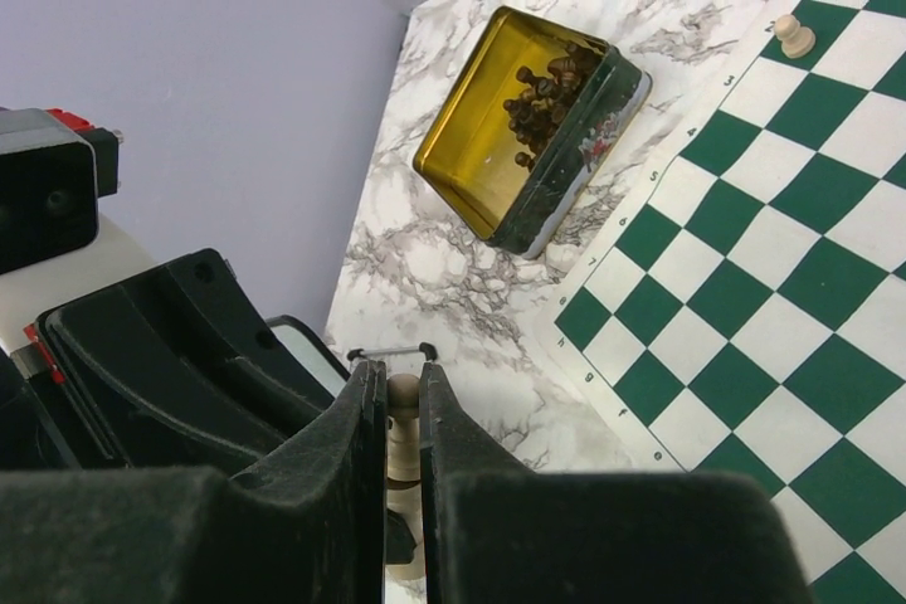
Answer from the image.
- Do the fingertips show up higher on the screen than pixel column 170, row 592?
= yes
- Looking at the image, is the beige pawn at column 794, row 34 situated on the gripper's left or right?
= right
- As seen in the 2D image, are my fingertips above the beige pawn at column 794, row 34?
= no
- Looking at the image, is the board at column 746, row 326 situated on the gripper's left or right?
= right
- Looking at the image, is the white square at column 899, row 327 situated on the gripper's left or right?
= right
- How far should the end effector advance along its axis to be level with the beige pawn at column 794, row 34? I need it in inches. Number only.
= 9.4
